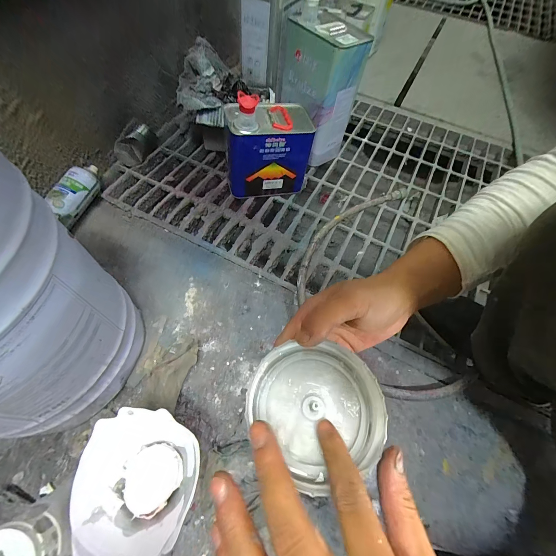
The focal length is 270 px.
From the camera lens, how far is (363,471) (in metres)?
0.18

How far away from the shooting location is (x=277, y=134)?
1.719 ft

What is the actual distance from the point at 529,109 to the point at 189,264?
51.05 inches

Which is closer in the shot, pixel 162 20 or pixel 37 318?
pixel 37 318

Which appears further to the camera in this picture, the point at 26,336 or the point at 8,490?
the point at 8,490

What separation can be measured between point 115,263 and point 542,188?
0.66 m

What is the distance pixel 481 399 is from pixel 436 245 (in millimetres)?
380

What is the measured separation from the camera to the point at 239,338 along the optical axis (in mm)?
499

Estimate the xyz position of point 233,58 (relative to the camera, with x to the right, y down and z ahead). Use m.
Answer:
(-0.153, -0.756, 0.927)

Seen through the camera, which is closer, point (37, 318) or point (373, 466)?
point (373, 466)

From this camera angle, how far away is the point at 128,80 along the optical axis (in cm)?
65.0

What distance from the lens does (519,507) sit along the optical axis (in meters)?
0.40

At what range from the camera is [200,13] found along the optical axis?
2.806ft

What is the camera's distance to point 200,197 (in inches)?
24.62

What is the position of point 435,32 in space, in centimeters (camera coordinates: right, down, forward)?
(72.7, -113.4, 124.1)

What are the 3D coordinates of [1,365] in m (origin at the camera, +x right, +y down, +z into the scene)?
(-0.251, 0.079, 0.245)

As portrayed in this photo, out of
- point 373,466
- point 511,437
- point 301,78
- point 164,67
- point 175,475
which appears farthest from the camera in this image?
point 164,67

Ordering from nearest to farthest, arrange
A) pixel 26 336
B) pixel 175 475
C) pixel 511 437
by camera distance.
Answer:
1. pixel 26 336
2. pixel 175 475
3. pixel 511 437

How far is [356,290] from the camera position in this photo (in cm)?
21.5

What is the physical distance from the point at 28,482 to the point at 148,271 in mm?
360

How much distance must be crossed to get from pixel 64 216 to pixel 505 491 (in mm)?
909

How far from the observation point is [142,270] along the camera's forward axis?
558mm

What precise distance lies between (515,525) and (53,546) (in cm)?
57.9
